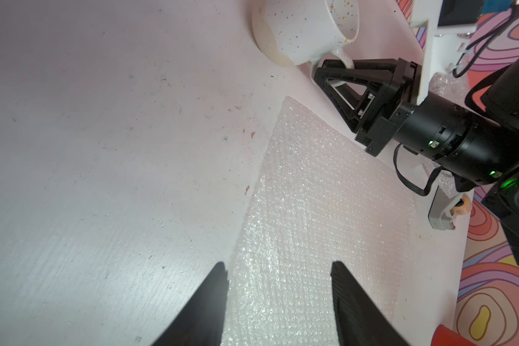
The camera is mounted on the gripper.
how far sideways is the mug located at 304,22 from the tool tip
Right 1.1 inches.

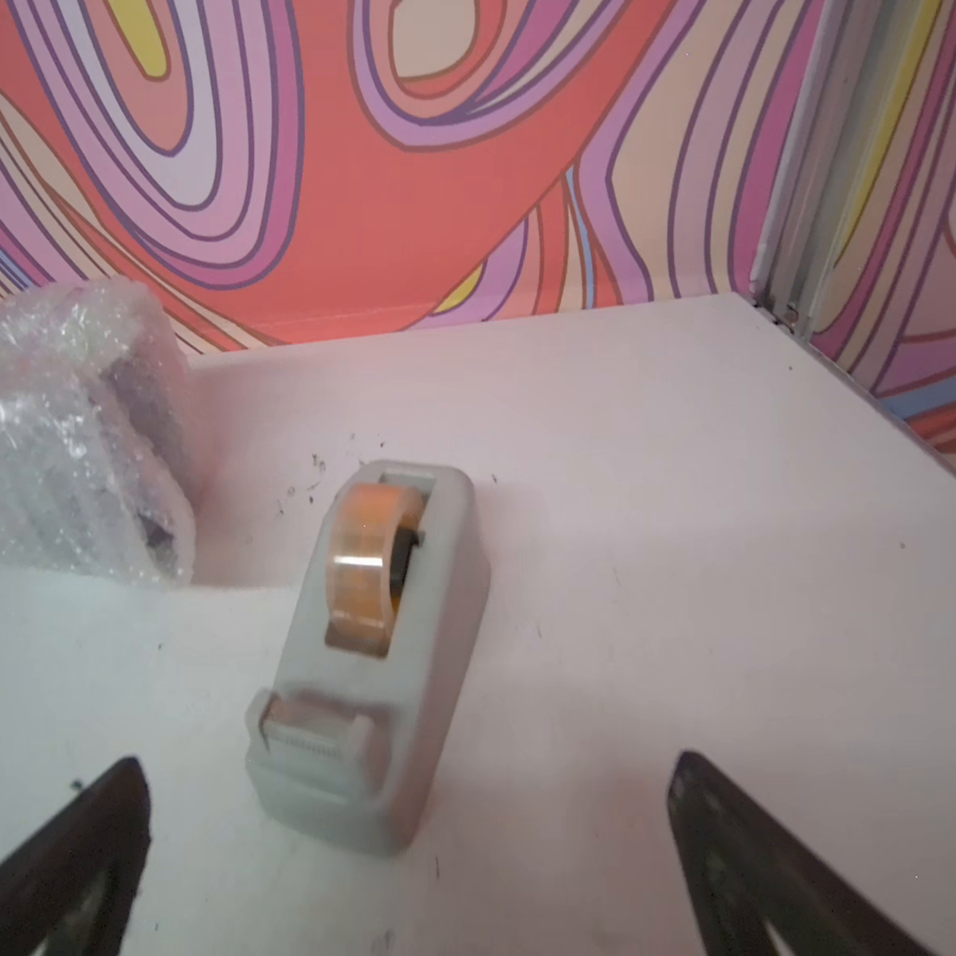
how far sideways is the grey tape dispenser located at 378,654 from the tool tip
Left 0.6 inches.

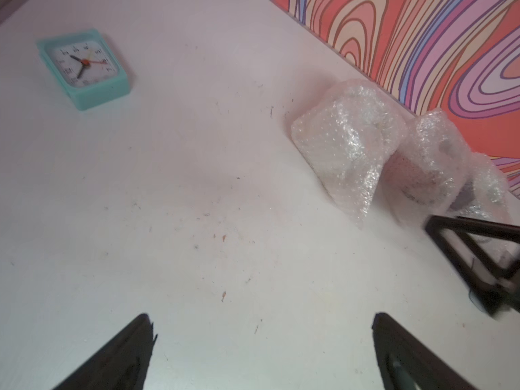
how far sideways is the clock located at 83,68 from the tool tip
Left 7.2 inches.

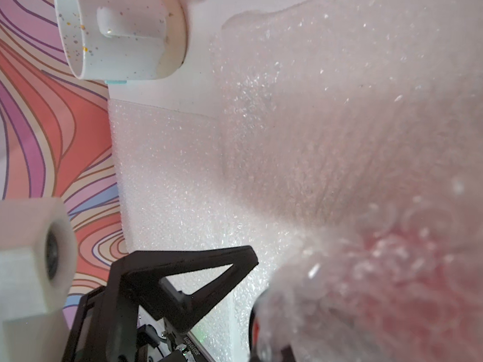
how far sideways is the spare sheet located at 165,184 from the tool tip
Left 6.4 inches.

